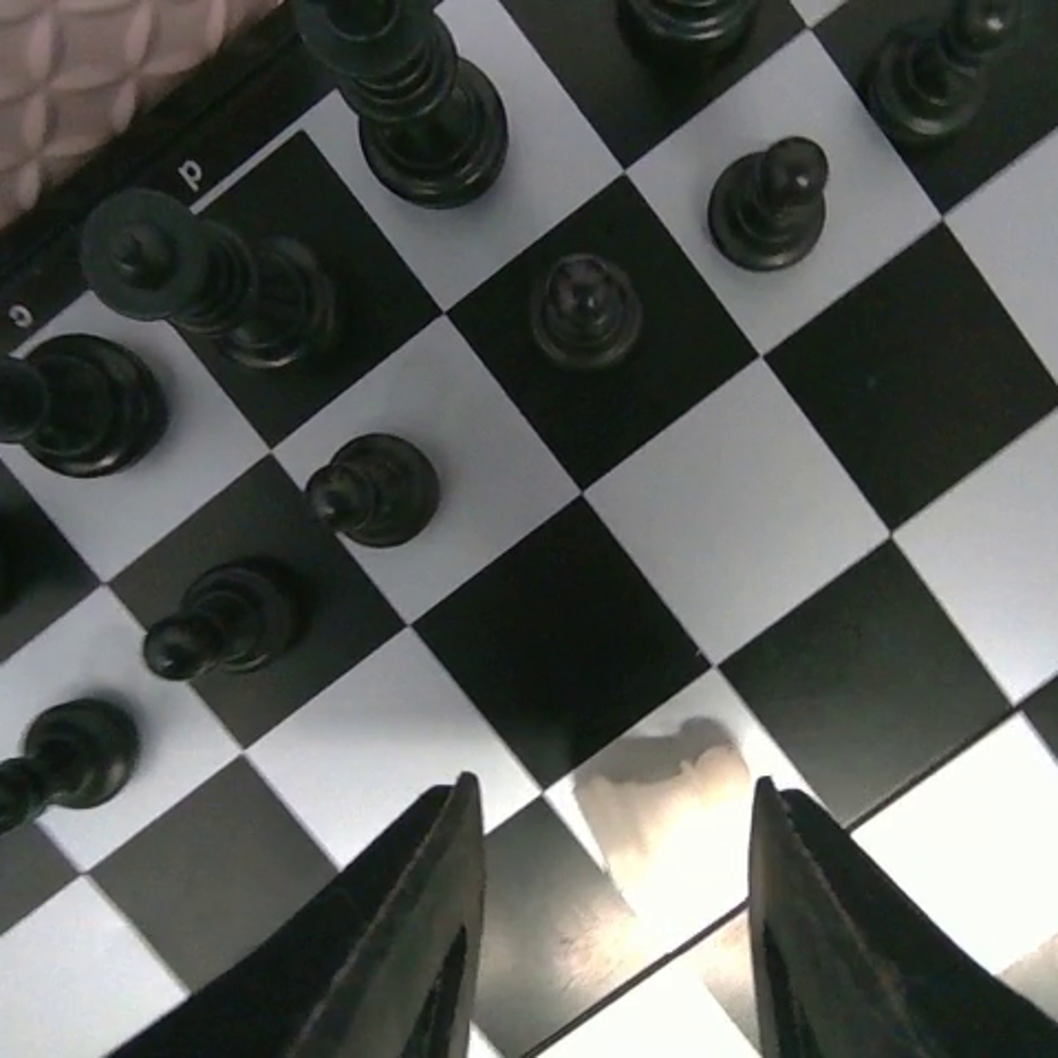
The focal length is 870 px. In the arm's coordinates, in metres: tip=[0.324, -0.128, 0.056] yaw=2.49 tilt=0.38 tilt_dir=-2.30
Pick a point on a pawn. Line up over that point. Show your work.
Pawn: at (378, 490)
Where the gripper would land: (615, 758)
Gap right in the picture ≈ -0.029 m
Gap up in the picture ≈ 0.037 m
Picture right, in the arm's axes = (cos(yaw), sin(yaw)) = (cos(2.49), sin(2.49)) = (-0.795, 0.606)
Picture up, in the arm's axes = (-sin(yaw), cos(yaw)) = (-0.606, -0.795)
Move = gap right * picture right + gap up * picture up = -0.029 * (-0.795, 0.606) + 0.037 * (-0.606, -0.795) = (0.001, -0.047) m
Goal = tip + move = (0.324, -0.128) + (0.001, -0.047) = (0.325, -0.175) m
Distance to move = sqrt(0.001^2 + (-0.047)^2) = 0.047 m
Already lined up (within 0.02 m)? 0.047 >= 0.02, so no
